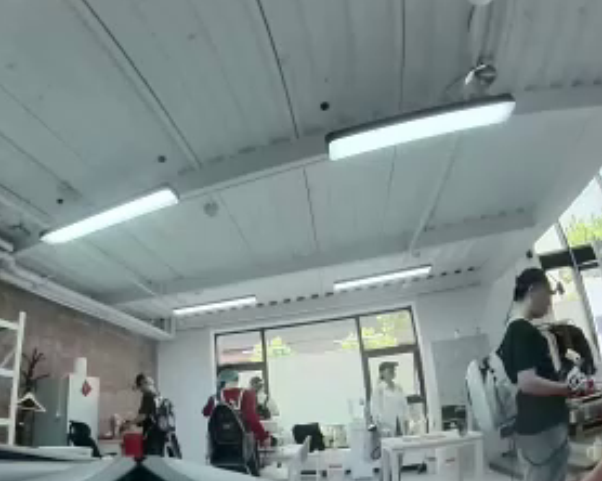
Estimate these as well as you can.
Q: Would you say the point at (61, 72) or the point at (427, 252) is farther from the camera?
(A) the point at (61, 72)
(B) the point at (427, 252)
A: (B)
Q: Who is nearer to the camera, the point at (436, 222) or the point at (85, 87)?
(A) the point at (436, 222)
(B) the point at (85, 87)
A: (B)
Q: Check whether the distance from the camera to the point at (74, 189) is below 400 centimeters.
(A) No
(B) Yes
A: (B)
